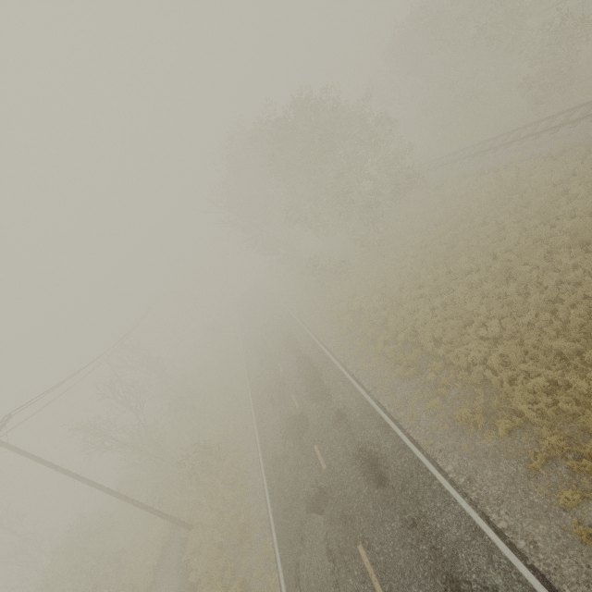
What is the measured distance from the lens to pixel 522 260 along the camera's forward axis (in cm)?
1366

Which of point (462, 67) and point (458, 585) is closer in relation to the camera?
point (458, 585)

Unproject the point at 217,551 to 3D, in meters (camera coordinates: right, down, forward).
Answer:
(-4.03, 13.19, 15.27)

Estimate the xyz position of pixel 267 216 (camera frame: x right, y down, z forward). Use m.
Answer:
(-3.16, -8.87, 33.19)

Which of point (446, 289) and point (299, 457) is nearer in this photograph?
point (299, 457)

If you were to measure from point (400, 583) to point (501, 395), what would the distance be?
668 cm

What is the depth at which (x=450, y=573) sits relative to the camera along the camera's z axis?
317 inches

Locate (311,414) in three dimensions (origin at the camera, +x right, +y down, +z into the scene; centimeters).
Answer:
(88, 682, 1698)

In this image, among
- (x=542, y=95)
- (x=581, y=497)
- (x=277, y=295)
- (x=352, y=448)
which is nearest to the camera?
(x=581, y=497)

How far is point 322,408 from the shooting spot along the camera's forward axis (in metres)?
16.7

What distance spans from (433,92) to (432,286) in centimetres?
2662

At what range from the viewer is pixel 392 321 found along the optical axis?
17.4 metres

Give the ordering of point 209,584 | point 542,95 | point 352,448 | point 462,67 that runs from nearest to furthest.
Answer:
point 352,448 → point 209,584 → point 542,95 → point 462,67

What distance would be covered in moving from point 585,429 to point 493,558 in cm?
434

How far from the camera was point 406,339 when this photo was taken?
15.7 meters

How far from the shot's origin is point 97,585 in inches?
680

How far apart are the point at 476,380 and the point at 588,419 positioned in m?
3.43

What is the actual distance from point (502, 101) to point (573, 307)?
94.3 feet

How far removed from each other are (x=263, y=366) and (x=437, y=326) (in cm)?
1619

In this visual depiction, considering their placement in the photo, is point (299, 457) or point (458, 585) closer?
point (458, 585)
